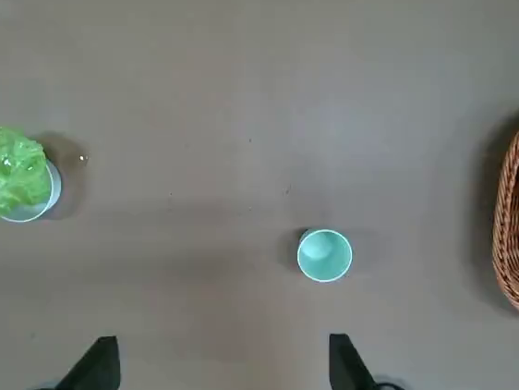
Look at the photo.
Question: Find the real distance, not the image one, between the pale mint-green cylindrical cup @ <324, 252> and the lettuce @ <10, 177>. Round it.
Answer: 51 centimeters.

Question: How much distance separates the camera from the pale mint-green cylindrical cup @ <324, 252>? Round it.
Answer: 57 centimeters.

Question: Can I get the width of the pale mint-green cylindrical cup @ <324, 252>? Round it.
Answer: 9 centimeters.

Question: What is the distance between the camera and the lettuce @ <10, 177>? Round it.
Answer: 56 centimeters.

